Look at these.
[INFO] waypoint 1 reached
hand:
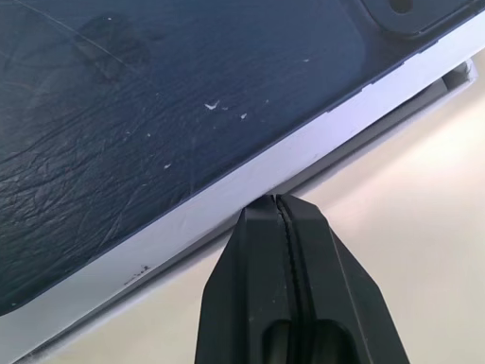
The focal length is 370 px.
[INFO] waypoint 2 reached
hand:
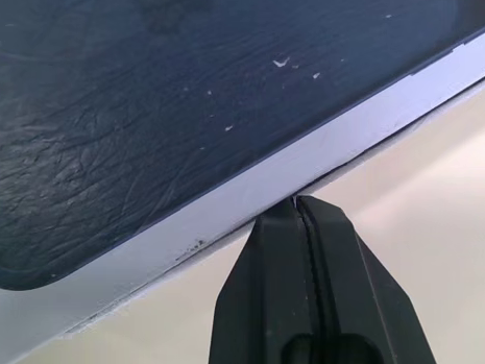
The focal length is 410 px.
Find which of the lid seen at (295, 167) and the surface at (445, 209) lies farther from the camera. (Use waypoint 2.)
The surface at (445, 209) is the farther one.
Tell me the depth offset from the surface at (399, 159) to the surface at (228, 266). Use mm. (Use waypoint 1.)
Close to -73 millimeters.
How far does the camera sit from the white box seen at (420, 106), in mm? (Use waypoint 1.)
The camera is 117 millimeters from the white box seen at (420, 106).
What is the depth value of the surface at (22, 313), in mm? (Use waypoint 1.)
Looks like 81 millimeters.
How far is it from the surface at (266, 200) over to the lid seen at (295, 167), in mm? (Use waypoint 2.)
It's about 10 millimeters.
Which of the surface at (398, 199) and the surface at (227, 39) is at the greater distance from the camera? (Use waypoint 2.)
Farther: the surface at (398, 199)
